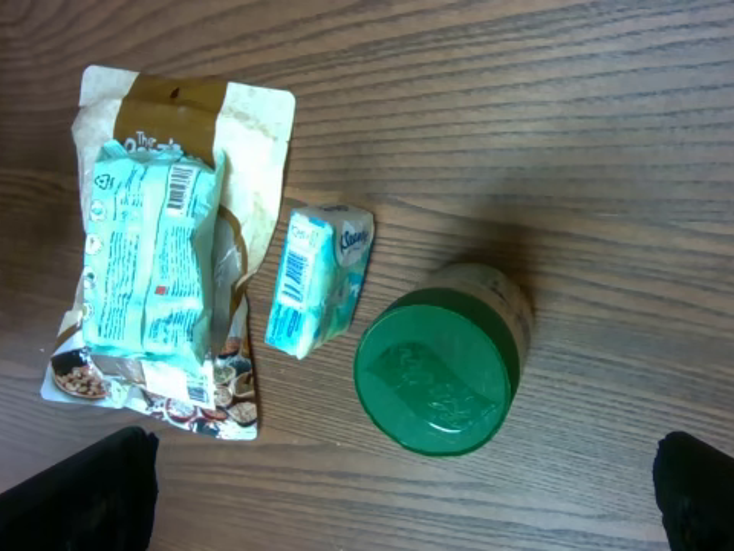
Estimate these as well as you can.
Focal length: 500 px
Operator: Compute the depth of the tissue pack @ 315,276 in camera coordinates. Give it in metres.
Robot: about 0.239 m
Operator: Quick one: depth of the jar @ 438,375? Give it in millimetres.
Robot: about 194 mm
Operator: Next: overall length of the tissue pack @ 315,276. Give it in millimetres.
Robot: about 79 mm
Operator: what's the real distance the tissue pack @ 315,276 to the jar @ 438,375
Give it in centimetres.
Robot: about 8.2 cm
